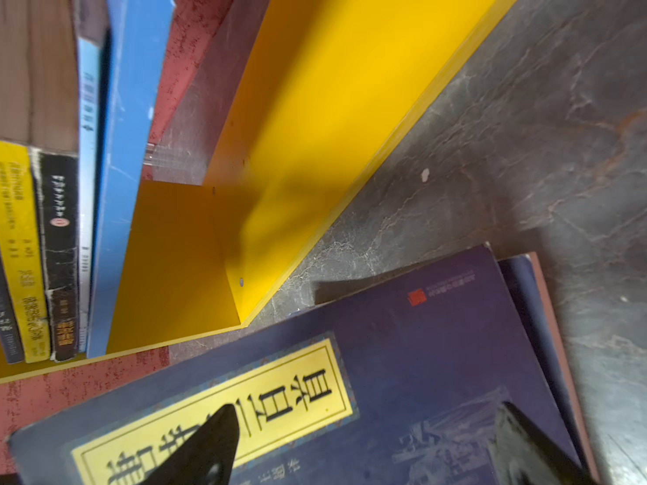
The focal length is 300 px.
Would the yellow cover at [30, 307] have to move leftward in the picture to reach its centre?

no

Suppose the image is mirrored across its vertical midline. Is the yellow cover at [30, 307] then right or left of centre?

right

